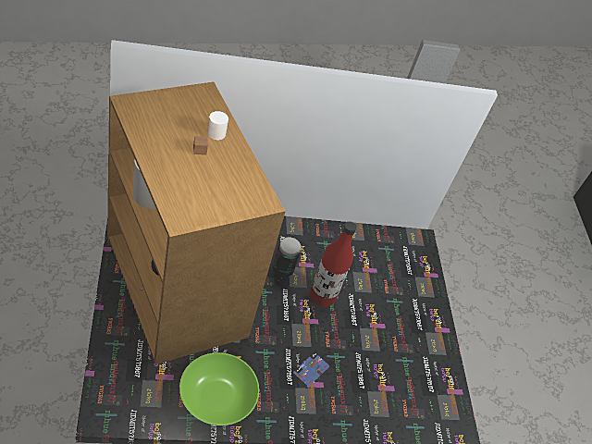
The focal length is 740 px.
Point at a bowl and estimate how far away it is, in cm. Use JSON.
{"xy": [219, 388], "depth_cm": 179.7}
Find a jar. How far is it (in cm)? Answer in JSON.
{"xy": [287, 257], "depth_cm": 198.6}
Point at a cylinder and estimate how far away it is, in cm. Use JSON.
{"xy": [217, 125], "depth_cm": 159.8}
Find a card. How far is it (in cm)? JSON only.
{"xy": [311, 369], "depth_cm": 188.5}
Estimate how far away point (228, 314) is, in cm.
176.8
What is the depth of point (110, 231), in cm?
199.9
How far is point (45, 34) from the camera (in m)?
3.738
